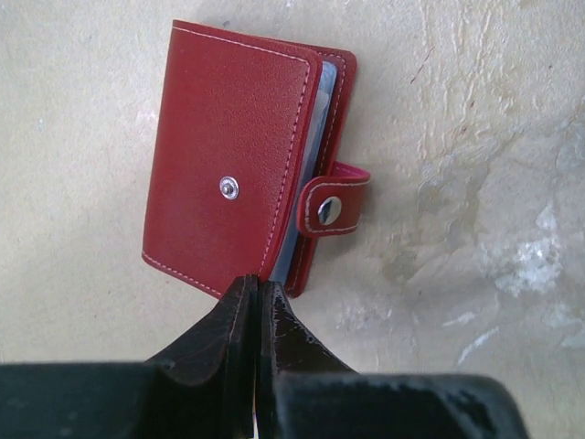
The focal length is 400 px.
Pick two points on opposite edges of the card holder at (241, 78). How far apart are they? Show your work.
True span ~ 8.2 cm
Edges: (155, 152), (367, 182)
Apparent span = sqrt((367 - 155)**2 + (182 - 152)**2) = 214 px
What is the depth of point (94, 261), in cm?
21.5
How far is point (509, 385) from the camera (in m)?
0.158
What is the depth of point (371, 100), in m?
0.151
